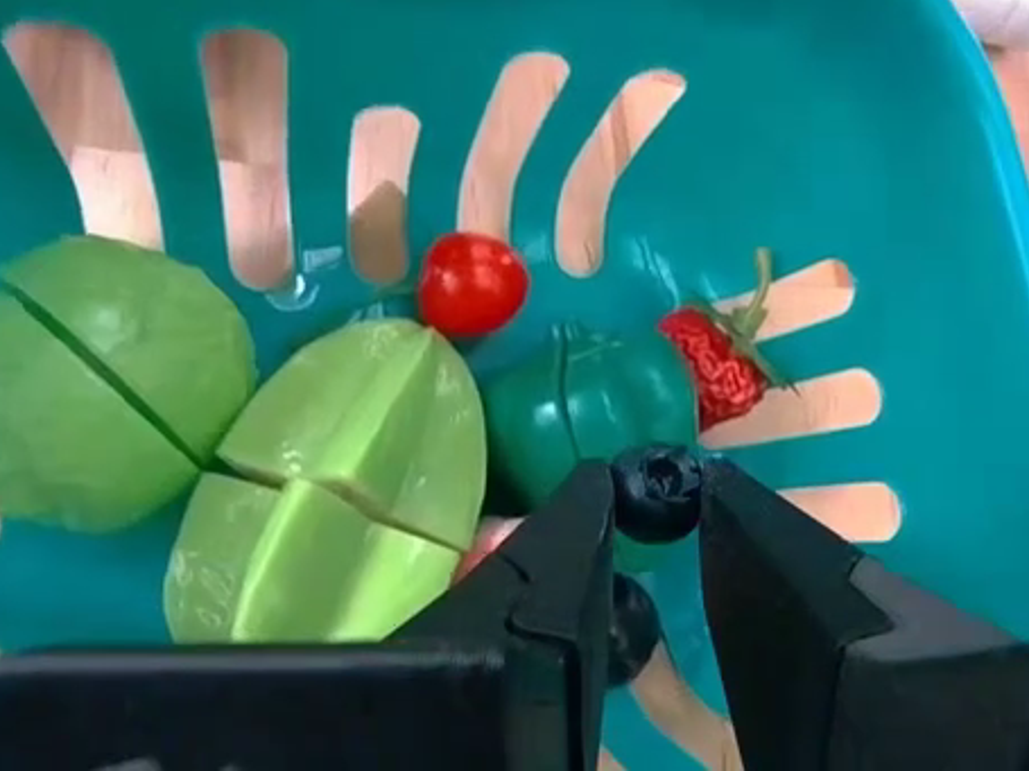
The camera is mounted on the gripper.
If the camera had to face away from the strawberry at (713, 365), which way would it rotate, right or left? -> Left
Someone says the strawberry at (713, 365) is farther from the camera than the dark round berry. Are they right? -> Yes
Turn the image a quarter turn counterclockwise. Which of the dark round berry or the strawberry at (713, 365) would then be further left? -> The strawberry
